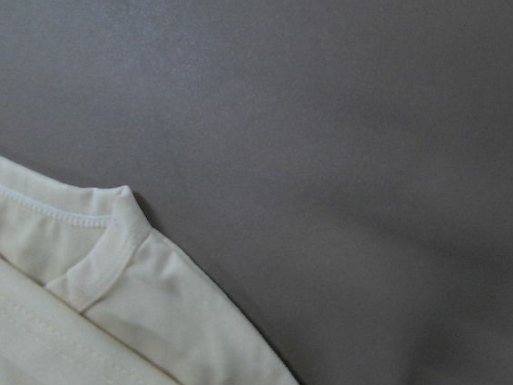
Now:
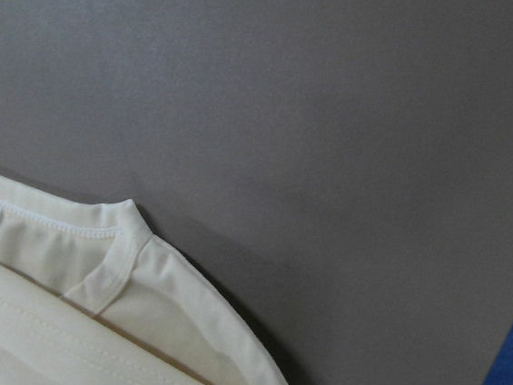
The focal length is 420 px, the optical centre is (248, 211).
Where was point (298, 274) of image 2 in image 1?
[357, 228]
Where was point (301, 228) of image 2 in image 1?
[361, 172]
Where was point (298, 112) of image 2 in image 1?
[356, 36]
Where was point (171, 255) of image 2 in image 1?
moved
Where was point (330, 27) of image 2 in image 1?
out of view
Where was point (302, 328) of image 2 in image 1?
[363, 293]
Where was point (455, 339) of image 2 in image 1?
out of view
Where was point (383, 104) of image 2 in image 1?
[461, 22]
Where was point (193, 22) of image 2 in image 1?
out of view
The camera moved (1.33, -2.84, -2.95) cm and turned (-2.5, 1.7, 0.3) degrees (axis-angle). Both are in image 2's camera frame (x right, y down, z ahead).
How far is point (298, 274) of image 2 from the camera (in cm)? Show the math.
Match in image 1: (357, 228)
Lens distortion: small
Corrected for the turn = (357, 228) rotated by (2.5, -1.7, -0.3) degrees = (344, 209)
Disparity in y = 209 - 274 = -65 px
Pixels from centre = 209 - 211 = -2 px
Depth = (focal length * move down - pixels from centre * move ahead) / disparity = (420 * (-2.84) - (-2) * (-2.95)) / (-65) = (-1192.8 - 5.9) / (-65) = -1198.7 / (-65) = 18.4 cm
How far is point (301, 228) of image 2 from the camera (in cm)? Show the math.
Match in image 1: (361, 172)
Lens distortion: small
Corrected for the turn = (361, 172) rotated by (2.5, -1.7, -0.3) degrees = (348, 153)
Disparity in y = 153 - 228 = -75 px
Pixels from centre = 153 - 211 = -58 px
Depth = (focal length * move down - pixels from centre * move ahead) / disparity = (420 * (-2.84) - (-58) * (-2.95)) / (-75) = (-1192.8 - 171.1) / (-75) = -1363.9 / (-75) = 18.2 cm
